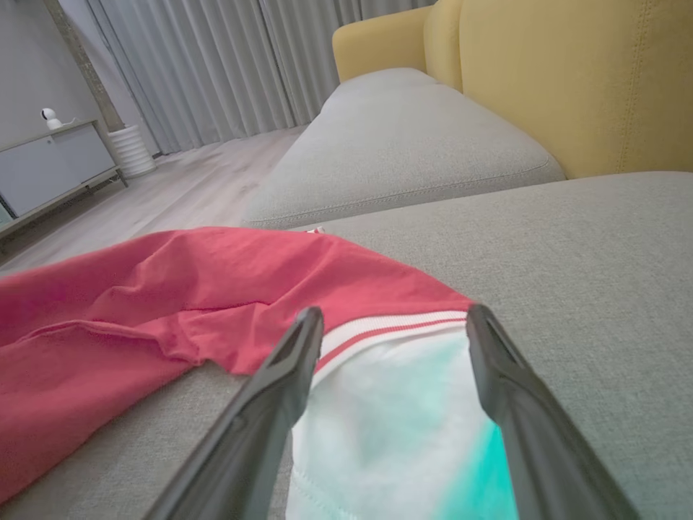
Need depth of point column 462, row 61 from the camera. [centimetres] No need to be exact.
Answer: It's about 135 cm away.
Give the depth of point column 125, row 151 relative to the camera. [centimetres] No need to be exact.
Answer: Approximately 308 cm.
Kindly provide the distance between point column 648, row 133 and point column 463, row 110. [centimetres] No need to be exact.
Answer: approx 47 cm
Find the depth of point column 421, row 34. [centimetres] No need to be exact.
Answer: Approximately 241 cm.
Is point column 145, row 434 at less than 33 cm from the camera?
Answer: yes
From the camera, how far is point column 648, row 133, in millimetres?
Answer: Roughly 431 mm.
